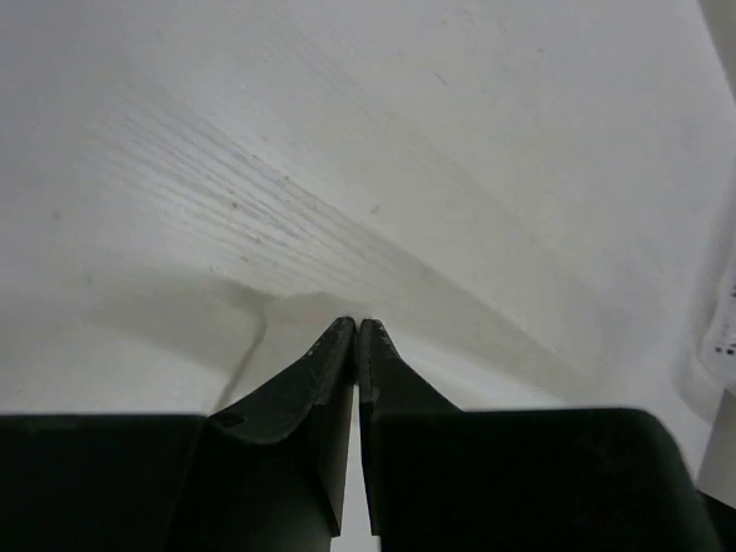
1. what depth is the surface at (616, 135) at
Roughly 40.6 cm.
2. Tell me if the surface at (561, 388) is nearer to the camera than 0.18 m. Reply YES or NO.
NO
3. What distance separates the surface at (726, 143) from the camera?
Looks like 56.2 cm.
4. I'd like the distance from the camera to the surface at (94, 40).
It's about 17.5 cm away.
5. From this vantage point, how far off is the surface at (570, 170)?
37.1 cm, roughly.
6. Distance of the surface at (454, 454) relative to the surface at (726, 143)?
The distance is about 69.2 cm.
